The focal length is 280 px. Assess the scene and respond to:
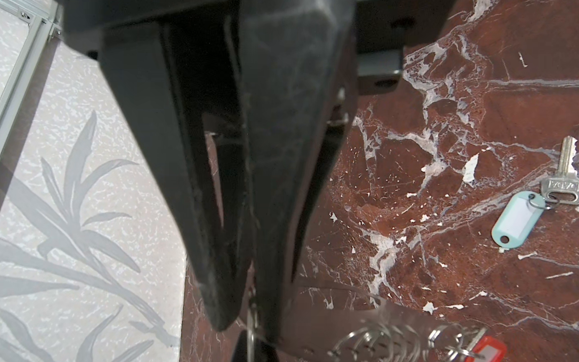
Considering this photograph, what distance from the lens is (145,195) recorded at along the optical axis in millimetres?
638

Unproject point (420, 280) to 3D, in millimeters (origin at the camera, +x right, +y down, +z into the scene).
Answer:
(130, 94, 302)

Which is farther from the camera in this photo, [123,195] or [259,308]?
[123,195]

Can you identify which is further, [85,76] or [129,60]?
[85,76]

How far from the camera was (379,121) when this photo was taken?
1.256 feet

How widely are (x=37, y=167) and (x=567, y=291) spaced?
748 millimetres

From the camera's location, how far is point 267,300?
7.6 centimetres

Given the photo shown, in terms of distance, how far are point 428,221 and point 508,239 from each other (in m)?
0.06

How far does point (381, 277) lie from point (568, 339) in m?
0.14

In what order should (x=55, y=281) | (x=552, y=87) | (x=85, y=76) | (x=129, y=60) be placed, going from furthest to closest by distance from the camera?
(x=85, y=76) → (x=55, y=281) → (x=552, y=87) → (x=129, y=60)

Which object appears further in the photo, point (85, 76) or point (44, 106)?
point (85, 76)

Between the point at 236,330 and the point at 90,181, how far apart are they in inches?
16.64

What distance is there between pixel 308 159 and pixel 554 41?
34.2 centimetres

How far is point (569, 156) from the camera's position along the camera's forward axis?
0.841 feet

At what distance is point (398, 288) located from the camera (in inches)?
12.33

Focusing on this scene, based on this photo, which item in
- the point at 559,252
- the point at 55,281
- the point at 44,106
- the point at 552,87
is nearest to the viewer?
the point at 559,252

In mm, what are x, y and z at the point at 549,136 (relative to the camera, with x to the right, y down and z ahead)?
(219, -35, 269)

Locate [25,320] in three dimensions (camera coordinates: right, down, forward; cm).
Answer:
(-44.0, 21.7, 41.5)

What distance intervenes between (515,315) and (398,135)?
196mm

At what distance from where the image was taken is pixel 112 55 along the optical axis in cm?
6.4

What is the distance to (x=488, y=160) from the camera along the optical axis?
11.53 inches

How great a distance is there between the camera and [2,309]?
397 mm

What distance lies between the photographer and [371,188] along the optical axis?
0.37 metres
